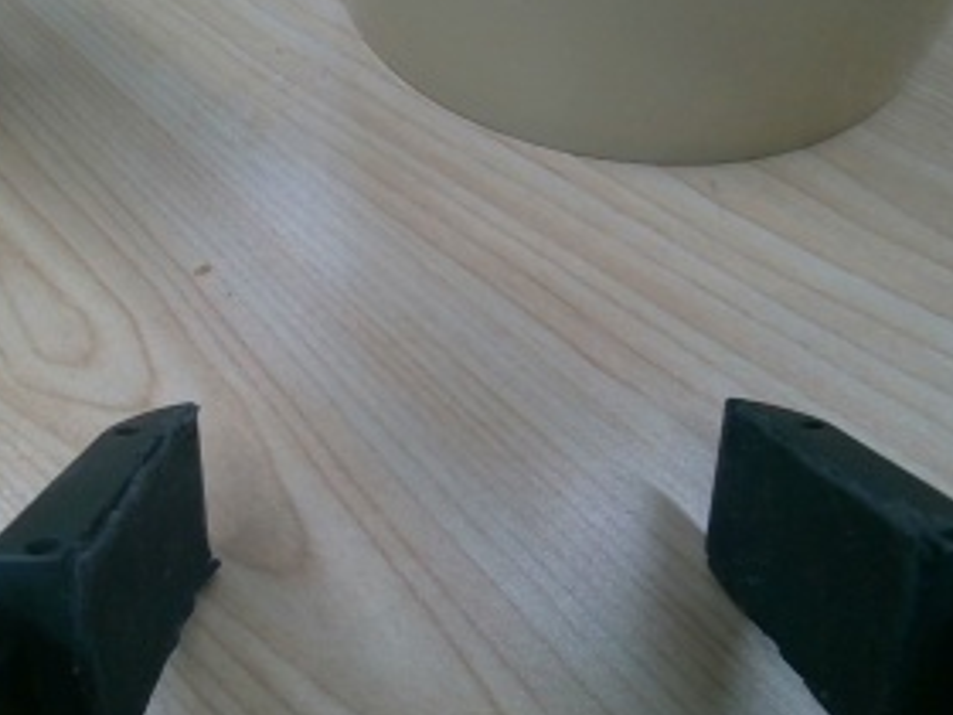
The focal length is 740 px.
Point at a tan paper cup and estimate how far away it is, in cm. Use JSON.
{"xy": [621, 73], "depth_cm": 12.7}
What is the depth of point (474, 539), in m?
0.105
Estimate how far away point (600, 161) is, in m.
0.143
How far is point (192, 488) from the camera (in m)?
0.085
